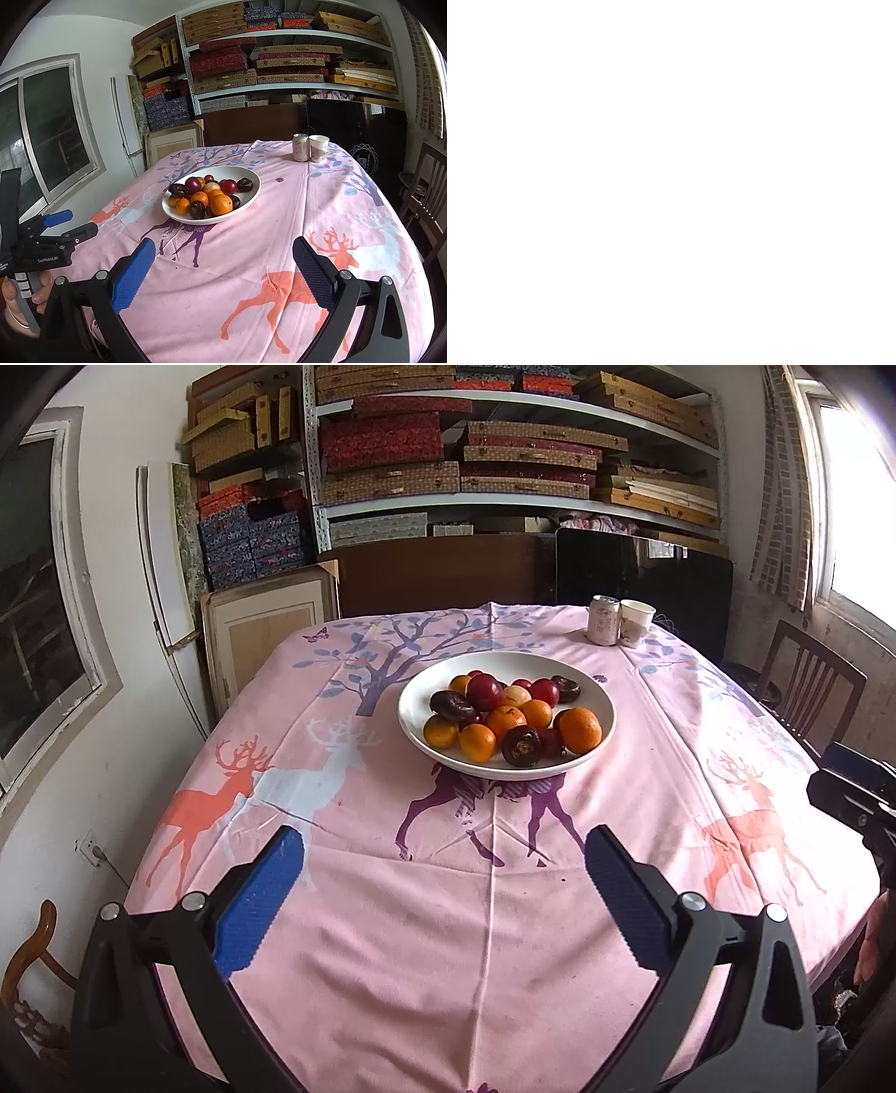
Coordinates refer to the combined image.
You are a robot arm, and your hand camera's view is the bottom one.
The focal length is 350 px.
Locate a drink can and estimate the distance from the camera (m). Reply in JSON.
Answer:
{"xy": [605, 620], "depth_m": 0.586}

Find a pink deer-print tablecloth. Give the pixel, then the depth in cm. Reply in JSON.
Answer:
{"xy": [448, 925], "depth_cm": 22.3}

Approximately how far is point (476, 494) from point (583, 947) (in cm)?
141.2

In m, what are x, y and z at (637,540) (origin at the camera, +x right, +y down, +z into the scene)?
(0.790, -0.790, 1.078)

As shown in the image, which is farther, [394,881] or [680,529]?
[680,529]

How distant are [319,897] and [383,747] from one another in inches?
7.68

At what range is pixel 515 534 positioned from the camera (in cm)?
118.0

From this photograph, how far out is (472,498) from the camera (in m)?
1.114

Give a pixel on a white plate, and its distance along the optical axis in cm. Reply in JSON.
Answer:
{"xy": [414, 706], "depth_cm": 42.5}

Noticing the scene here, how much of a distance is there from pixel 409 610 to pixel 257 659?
2.243 feet

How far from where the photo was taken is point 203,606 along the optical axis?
118.0cm

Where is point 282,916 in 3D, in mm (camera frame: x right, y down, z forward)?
(-125, 143, 221)

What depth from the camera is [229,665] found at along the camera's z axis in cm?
129.1

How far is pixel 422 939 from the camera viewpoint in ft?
0.704

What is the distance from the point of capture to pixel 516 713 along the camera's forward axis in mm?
358

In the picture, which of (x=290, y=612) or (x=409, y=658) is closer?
(x=409, y=658)

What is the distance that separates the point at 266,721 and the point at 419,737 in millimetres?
234

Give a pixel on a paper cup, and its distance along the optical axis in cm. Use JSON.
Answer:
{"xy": [637, 622], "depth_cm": 57.0}

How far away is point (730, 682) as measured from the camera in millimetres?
460

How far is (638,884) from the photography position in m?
0.072
